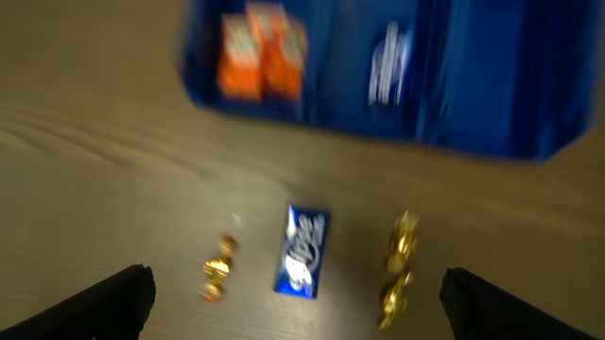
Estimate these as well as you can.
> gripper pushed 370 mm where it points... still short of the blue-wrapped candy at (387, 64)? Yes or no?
no
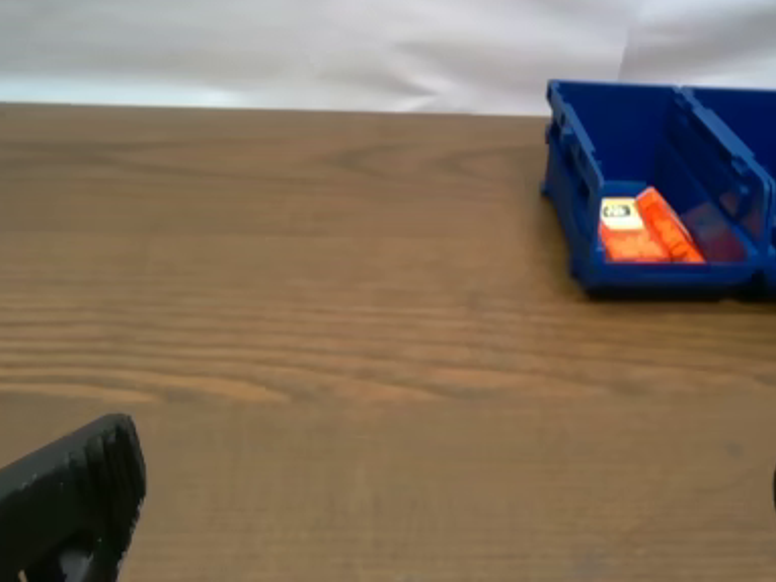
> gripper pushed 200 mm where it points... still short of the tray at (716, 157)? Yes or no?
yes
